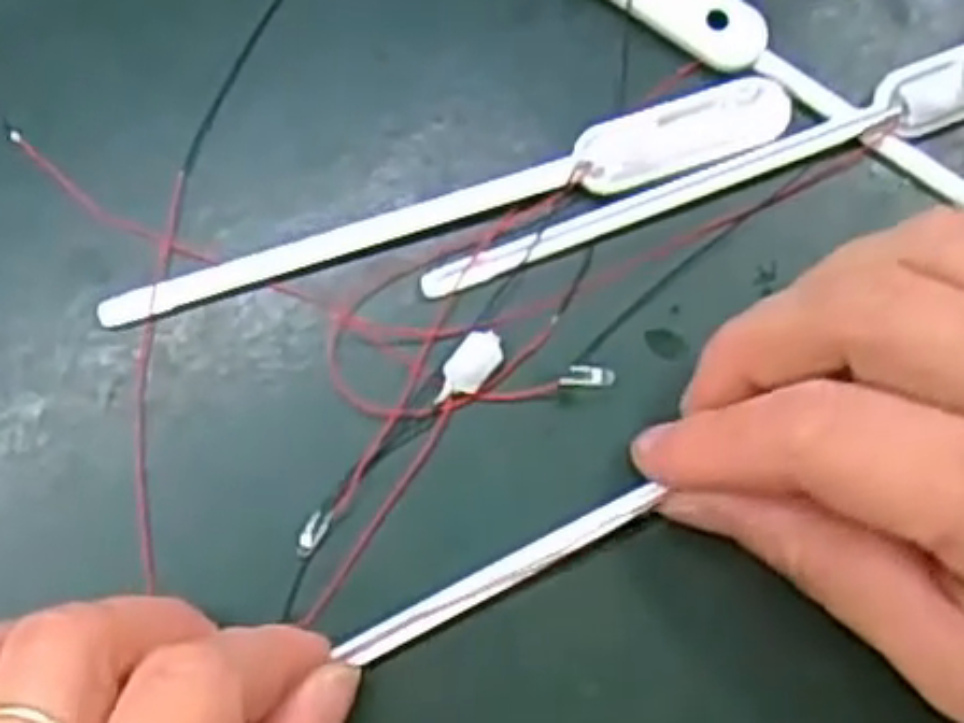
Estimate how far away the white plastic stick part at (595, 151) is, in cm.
28.1
